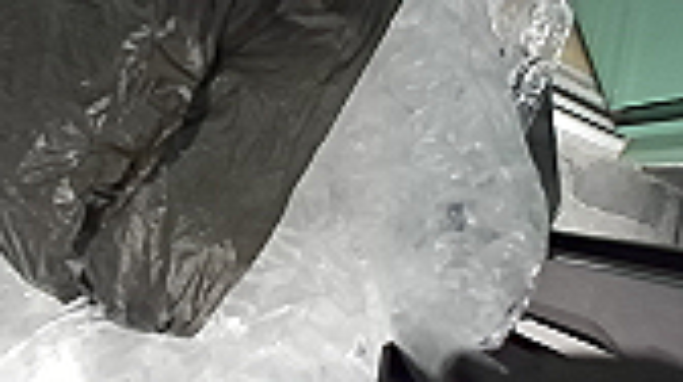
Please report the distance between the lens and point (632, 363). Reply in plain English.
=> It's 4.8 in away.
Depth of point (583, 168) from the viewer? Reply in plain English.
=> The camera is 40.6 in from point (583, 168).
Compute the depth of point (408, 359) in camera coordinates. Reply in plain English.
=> It's roughly 5.2 in from the lens.
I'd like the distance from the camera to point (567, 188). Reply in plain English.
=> I'd say 40.4 in.
